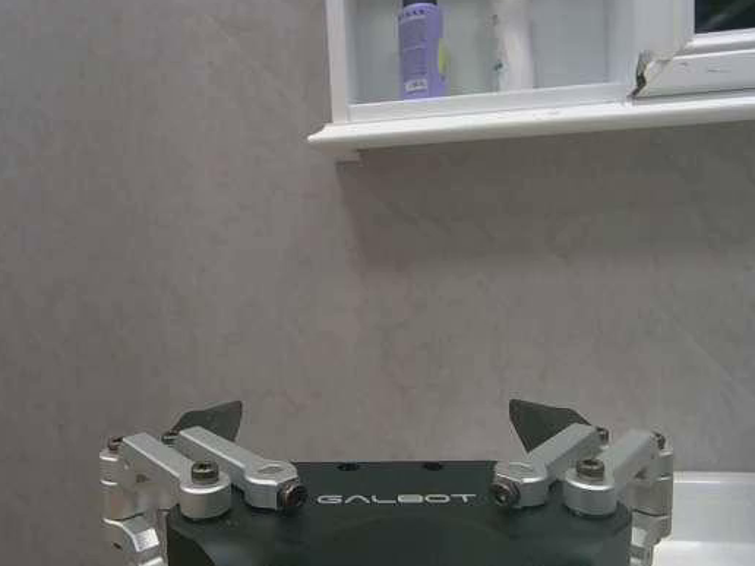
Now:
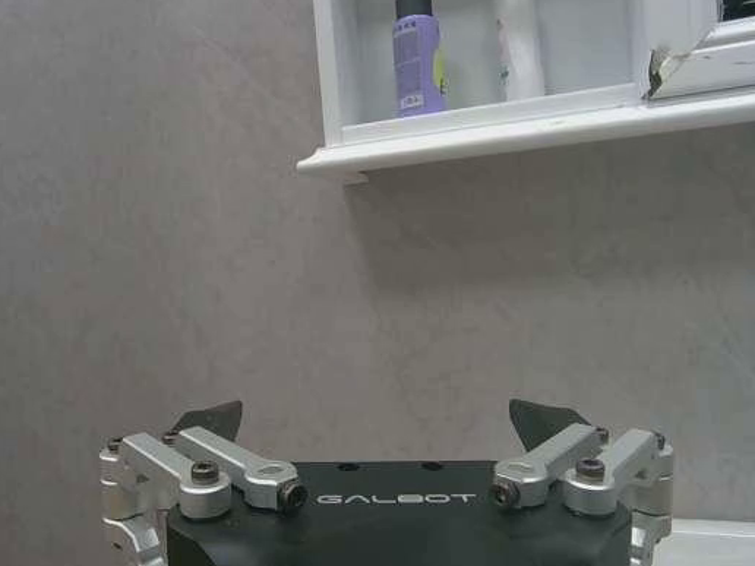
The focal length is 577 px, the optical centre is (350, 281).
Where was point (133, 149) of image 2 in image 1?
[115, 116]
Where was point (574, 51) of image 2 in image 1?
[558, 50]
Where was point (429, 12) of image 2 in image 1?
[434, 2]
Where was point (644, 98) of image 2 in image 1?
[629, 96]
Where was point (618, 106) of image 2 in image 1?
[607, 101]
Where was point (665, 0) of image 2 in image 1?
[652, 10]
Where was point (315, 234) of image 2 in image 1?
[305, 209]
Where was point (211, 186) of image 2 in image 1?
[199, 157]
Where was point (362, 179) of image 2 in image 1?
[355, 157]
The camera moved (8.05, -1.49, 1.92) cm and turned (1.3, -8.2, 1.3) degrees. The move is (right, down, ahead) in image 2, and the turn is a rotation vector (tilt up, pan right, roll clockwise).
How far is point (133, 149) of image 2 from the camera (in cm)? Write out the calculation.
Same point in image 1: (115, 116)
Lens distortion: small
Without the rotation = (115, 116) rotated by (-1.3, 8.2, -1.3) degrees = (204, 141)
Shift in x = 204 - 133 = 71 px
Pixels from centre = 204 - 350 = -146 px
Depth = (focal length · move right - pixels from centre · move ahead) / shift = (577 · 8.05 - (-146) · 1.92) / 71 = (4644.85 - (-280.32)) / 71 = 4925.17 / 71 = 69.4 cm
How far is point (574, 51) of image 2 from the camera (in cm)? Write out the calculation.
Same point in image 1: (558, 50)
Lens distortion: small
Without the rotation = (558, 50) rotated by (-1.3, 8.2, -1.3) degrees = (649, 45)
Shift in x = 649 - 574 = 75 px
Pixels from centre = 649 - 350 = 299 px
Depth = (focal length · move right - pixels from centre · move ahead) / shift = (577 · 8.05 - 299 · 1.92) / 75 = (4644.85 - 574.08) / 75 = 4070.77 / 75 = 54.3 cm
